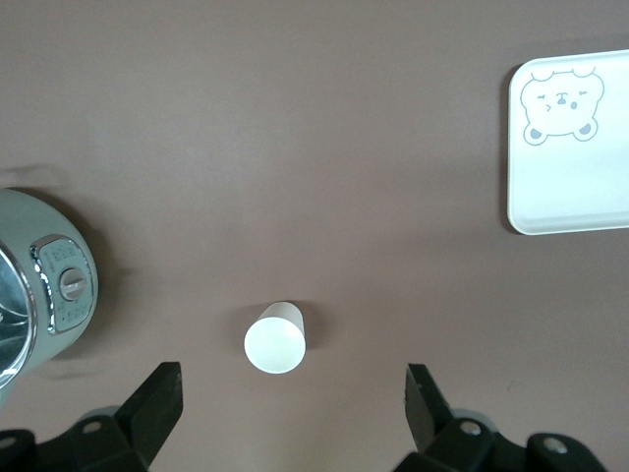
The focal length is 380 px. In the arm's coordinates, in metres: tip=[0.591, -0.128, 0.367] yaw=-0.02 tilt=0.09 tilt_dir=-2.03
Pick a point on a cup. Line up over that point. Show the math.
Cup: at (274, 338)
Spot straight below the gripper: (320, 239)
Error right in the image ≈ -0.056 m
Error up in the image ≈ -0.110 m
Image right, in the arm's axes = (cos(yaw), sin(yaw)) = (cos(-0.02), sin(-0.02)) = (1.000, -0.020)
Image up, in the arm's axes = (-sin(yaw), cos(yaw)) = (0.020, 1.000)
Move = error right × image right + error up × image up = -0.056 × (1.000, -0.020) + (-0.110) × (0.020, 1.000) = (-0.058, -0.109) m
New position = tip + move = (0.591, -0.128) + (-0.058, -0.109) = (0.533, -0.237) m
Length of the move = √((-0.058)² + (-0.109)²) = 0.123 m
Lined up to begin with (within 0.02 m)? 0.123 ≥ 0.02, so no
